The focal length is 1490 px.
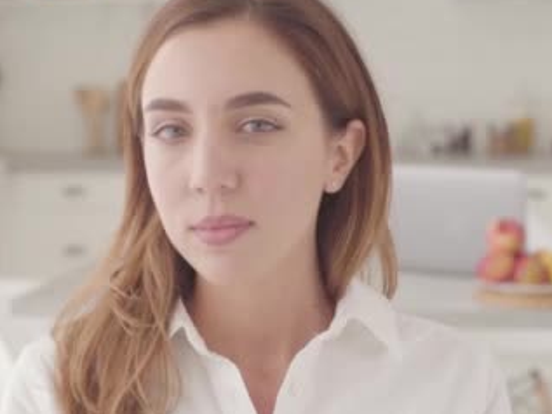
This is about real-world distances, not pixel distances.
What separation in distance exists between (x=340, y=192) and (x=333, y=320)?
0.15 meters

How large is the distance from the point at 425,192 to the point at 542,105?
125 inches

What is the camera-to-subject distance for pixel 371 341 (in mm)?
1580

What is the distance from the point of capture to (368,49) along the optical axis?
20.7 feet

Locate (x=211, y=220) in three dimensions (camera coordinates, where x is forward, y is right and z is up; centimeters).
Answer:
(139, -6, -1)

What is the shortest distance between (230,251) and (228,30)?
217 mm

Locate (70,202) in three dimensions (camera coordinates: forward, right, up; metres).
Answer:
(5.74, -0.80, 0.02)

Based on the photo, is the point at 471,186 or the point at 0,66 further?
the point at 0,66

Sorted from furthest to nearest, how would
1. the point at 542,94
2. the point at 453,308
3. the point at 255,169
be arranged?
the point at 542,94 > the point at 453,308 > the point at 255,169

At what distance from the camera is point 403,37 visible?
6246 mm

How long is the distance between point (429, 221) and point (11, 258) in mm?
2841

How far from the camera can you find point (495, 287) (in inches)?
116

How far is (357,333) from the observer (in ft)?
5.19

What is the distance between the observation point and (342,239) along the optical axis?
1631mm

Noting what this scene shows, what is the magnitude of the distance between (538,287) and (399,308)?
296mm

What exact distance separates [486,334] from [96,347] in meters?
2.61

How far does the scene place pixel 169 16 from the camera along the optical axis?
4.79 feet

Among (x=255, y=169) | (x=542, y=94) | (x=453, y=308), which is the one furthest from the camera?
(x=542, y=94)

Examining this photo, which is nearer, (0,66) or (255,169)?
(255,169)

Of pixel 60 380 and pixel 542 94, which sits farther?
pixel 542 94

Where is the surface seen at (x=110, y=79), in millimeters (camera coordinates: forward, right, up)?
(6405, -713, 552)

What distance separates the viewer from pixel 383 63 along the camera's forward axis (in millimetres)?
6277

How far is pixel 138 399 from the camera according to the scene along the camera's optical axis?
58.4 inches
